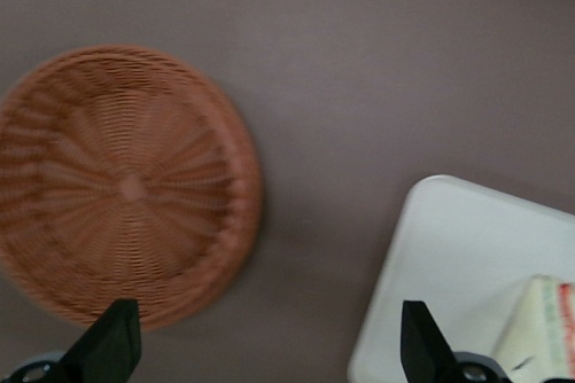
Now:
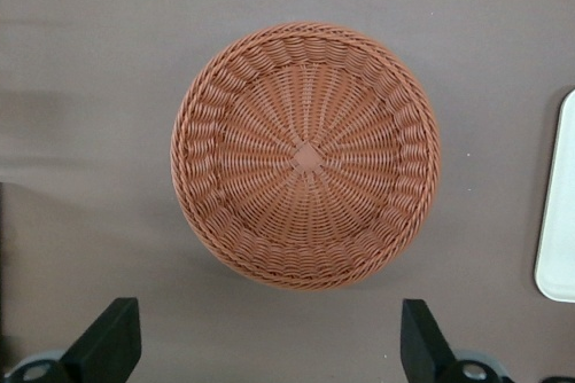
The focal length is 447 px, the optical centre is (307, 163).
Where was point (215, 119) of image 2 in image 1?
[43, 127]
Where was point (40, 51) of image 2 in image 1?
out of view
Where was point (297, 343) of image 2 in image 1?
hidden
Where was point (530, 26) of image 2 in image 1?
[393, 101]
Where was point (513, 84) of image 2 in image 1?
[365, 157]
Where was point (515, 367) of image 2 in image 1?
out of view
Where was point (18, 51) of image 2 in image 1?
out of view
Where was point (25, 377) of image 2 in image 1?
on the gripper
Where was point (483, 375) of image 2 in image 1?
on the gripper
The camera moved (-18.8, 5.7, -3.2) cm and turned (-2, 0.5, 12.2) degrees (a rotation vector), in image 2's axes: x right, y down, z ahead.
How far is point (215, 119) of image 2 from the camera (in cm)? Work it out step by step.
Match in image 1: (43, 127)
Lens distortion: small
Without the rotation = (43, 127) rotated by (2, -0.5, -12.2) degrees = (34, 169)
Disparity in x = 34 - 215 = -181 px
Pixels from centre = 34 - 307 = -273 px
Depth = (focal length * move right - pixels from centre * move ahead) / disparity = (447 * (-18.8) - (-273) * (-3.2)) / (-181) = (-8403.6 - 873.6) / (-181) = -9277.2 / (-181) = 51.3 cm
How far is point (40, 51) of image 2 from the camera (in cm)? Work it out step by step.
Match in image 1: out of view, so can't triangulate
Depth ~ 52.7 cm
